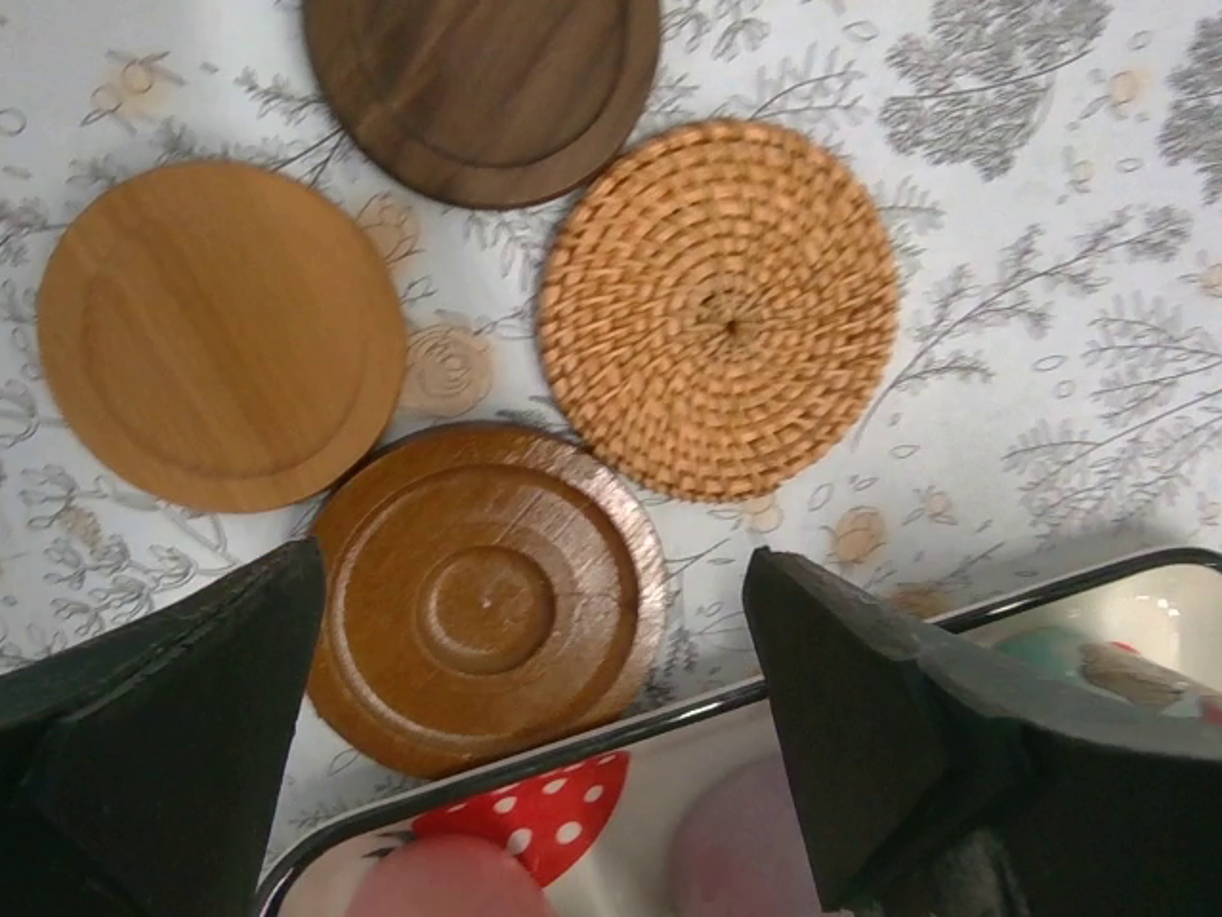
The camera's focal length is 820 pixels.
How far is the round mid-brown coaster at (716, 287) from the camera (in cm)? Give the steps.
Actual span ~ 10.6 cm
Edge pixels: (587, 441), (851, 176)
Span in the image = sqrt((851 - 587)**2 + (441 - 176)**2) = 374 px
Distance = focal length * actual span / span in the image = 820 * 10.6 / 374 = 23.2 cm
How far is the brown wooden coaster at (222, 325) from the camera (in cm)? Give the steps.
Actual span ~ 8.9 cm
Edge pixels: (44, 278), (395, 395)
Span in the image = sqrt((395 - 44)**2 + (395 - 278)**2) = 370 px
Distance = focal length * actual span / span in the image = 820 * 8.9 / 370 = 19.7 cm
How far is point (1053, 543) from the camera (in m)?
0.280
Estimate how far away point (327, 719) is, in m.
0.236
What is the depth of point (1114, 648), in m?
0.264
